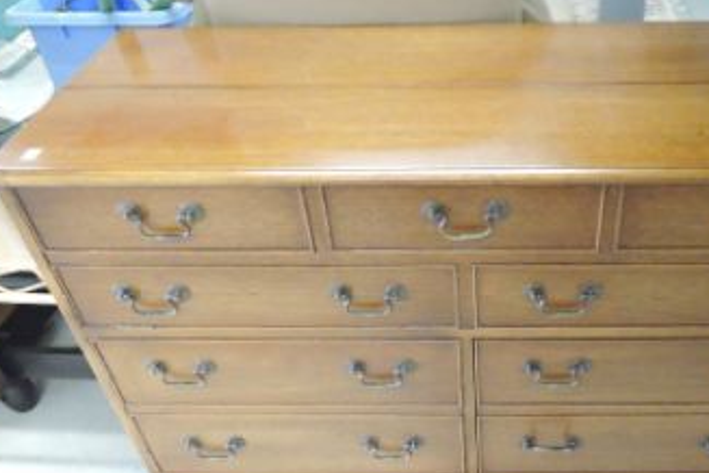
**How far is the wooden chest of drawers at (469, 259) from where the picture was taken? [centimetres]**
126.7 centimetres.

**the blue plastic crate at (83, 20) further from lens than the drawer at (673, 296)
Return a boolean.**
True

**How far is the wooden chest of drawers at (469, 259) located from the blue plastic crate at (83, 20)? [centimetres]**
approx 99.2 centimetres

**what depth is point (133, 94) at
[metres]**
Its depth is about 1.317 metres.

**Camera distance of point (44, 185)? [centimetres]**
It's roughly 118.2 centimetres from the lens.

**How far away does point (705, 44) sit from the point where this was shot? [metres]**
1.416 metres or so.

